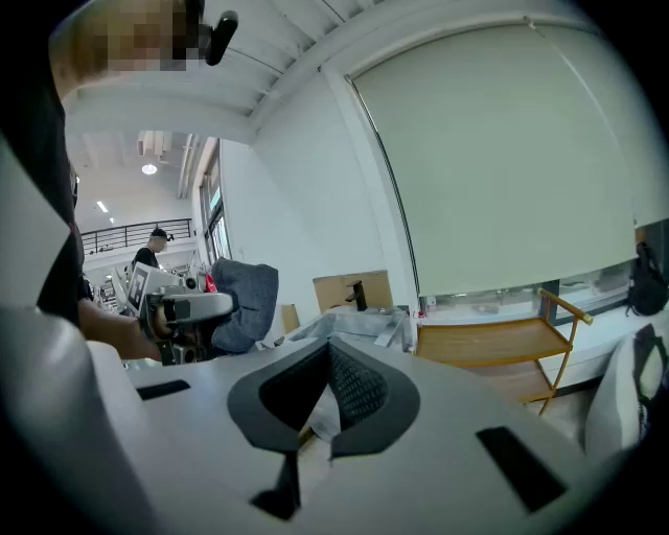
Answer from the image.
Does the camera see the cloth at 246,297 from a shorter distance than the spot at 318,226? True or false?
true
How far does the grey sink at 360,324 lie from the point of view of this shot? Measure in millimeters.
858
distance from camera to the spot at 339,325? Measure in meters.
0.952
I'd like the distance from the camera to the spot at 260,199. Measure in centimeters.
159.2
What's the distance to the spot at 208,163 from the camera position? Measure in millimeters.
3851
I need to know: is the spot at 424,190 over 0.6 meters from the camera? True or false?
true
